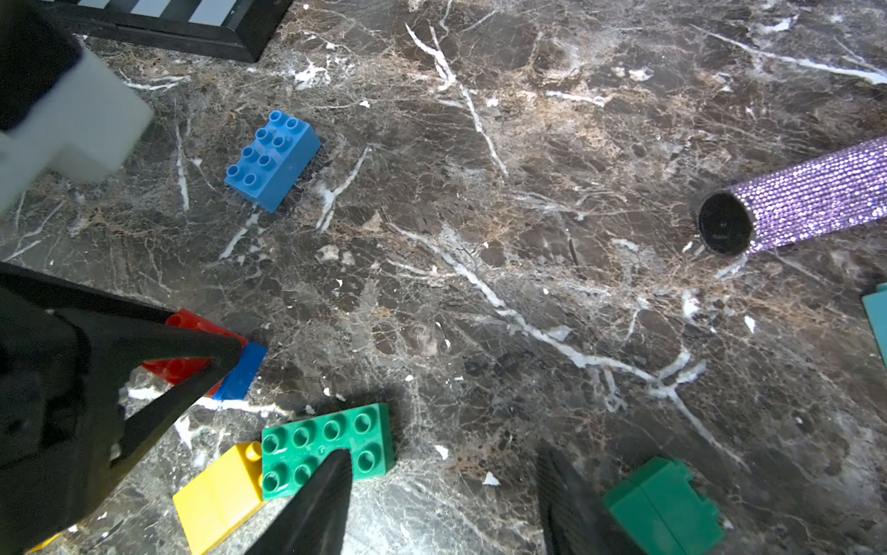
(1) From the jaws, how far left or right is the small blue brick near 282,151?
Solution: Left by 112 millimeters.
(2) From the jaws, how far left or right is the yellow brick near 220,500?
Solution: Left by 115 millimeters.
(3) From the jaws, how far left or right is the dark blue lego brick near 235,386?
Solution: Left by 117 millimeters.
(4) In the camera on the hand, the yellow brick near 220,500 is how much up or down from the gripper center line?
Solution: Down by 78 millimeters.
(5) How far does the TCP still need to travel forward to reach the level of the yellow brick near 220,500?
Solution: Approx. 35 millimeters.
(6) If the end effector travels 170 millimeters straight along where it's pointed, does it stop short of the dark blue lego brick near 235,386? Answer yes or no.
Solution: No.
